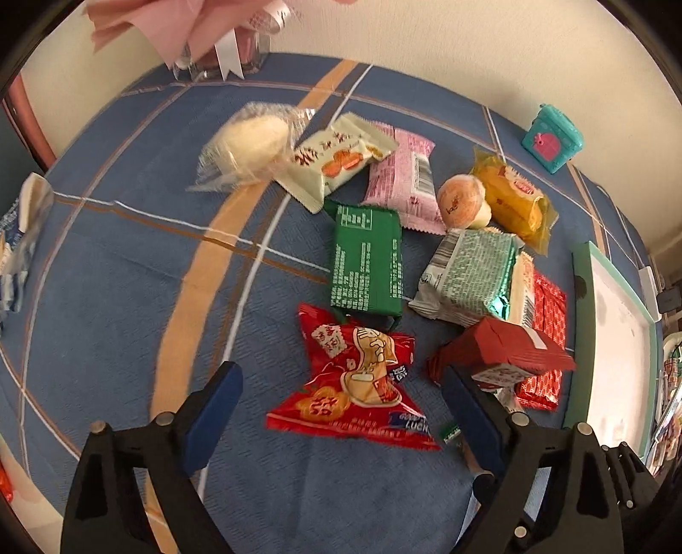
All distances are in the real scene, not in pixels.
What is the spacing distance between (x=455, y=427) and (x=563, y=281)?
194 mm

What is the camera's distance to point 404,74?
0.984 feet

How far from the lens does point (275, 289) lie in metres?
0.16

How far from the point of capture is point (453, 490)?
128mm

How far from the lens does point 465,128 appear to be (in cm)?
25.6

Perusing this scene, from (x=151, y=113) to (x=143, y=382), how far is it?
1.091 feet

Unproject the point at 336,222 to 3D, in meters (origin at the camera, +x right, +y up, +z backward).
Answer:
(-0.002, 0.043, -0.155)

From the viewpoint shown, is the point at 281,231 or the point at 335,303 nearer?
the point at 335,303

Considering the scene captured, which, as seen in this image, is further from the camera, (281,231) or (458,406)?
(281,231)

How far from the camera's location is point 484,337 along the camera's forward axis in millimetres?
103

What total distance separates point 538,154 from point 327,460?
45.3cm

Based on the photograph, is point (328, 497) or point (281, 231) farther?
point (281, 231)

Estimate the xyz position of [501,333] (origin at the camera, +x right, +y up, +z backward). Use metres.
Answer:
(0.074, -0.018, -0.102)

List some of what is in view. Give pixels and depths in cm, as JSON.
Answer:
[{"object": "red peanut packet", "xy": [362, 375], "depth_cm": 10.2}, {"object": "blue checked tablecloth", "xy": [128, 298], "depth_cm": 14.3}]

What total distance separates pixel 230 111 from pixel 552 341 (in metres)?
0.34

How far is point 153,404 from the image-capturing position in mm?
124

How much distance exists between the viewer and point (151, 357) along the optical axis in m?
0.13

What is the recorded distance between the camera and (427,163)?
0.576 feet
